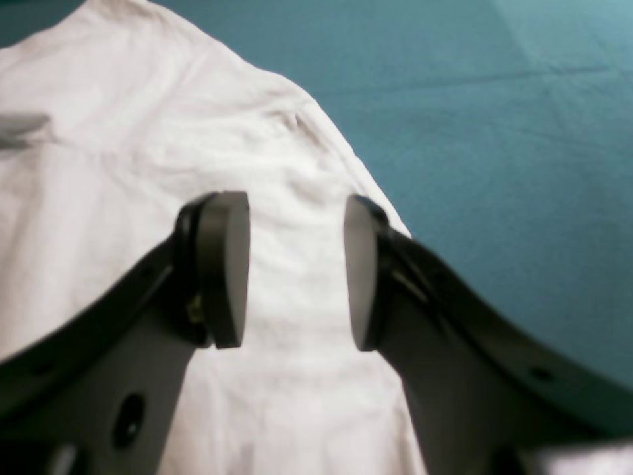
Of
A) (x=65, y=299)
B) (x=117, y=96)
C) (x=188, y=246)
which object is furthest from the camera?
(x=117, y=96)

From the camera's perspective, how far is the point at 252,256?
212 millimetres

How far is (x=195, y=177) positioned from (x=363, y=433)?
179 millimetres

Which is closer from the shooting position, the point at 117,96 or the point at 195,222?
the point at 195,222

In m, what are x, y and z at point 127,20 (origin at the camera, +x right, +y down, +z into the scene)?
(-0.161, -0.185, 0.297)

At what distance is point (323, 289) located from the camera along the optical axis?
205mm

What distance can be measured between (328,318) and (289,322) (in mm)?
21

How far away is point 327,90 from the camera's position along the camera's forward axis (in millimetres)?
278

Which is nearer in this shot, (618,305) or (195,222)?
(195,222)

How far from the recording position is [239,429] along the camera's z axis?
17.2 cm

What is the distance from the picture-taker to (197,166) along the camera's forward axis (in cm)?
23.9

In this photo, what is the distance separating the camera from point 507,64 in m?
0.294

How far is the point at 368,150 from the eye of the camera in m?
0.253

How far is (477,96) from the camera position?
0.278 meters

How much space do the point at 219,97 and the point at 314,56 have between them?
0.088 meters

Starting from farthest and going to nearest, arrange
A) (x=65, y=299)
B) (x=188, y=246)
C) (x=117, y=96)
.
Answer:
(x=117, y=96) → (x=65, y=299) → (x=188, y=246)

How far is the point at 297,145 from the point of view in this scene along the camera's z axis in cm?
24.8

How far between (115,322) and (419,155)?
0.228 metres

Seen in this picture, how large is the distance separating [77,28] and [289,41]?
179mm

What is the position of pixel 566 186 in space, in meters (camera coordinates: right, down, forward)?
(0.162, -0.033, 0.245)

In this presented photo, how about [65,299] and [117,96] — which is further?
[117,96]

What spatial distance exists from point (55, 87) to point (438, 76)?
291 mm

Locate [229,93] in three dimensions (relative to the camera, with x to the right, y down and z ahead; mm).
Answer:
(-65, -108, 267)
